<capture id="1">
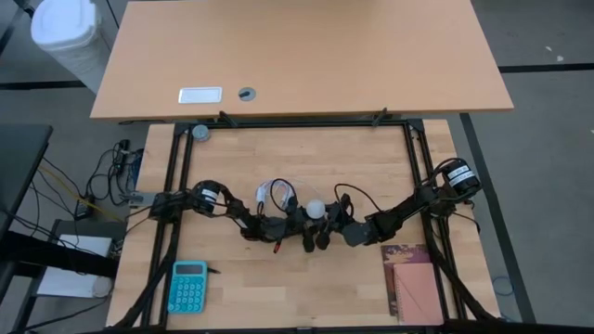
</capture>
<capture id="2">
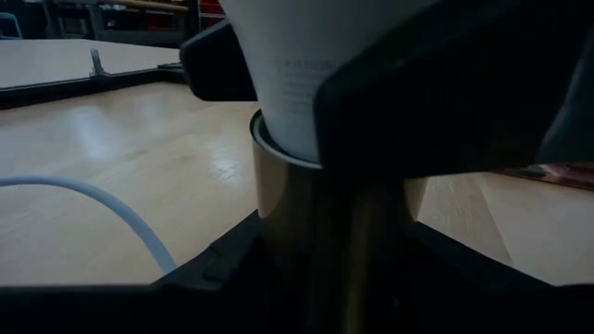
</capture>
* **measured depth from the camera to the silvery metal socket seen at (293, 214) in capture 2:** 2.6 in.
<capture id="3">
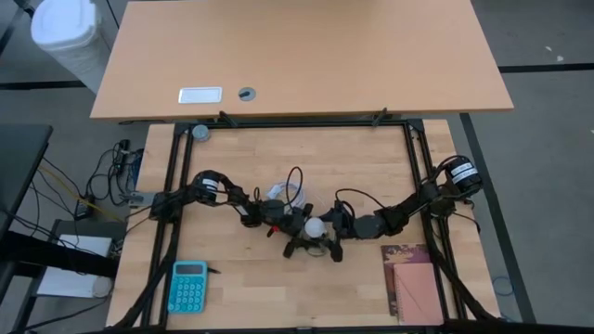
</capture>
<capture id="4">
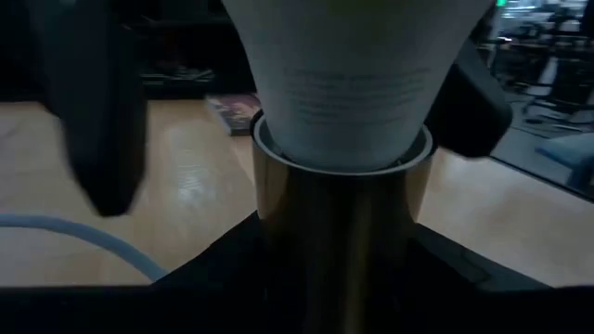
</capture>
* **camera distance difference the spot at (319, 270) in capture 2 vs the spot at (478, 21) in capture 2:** 1.1 in.
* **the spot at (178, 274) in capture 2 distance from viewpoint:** 2.4 in.
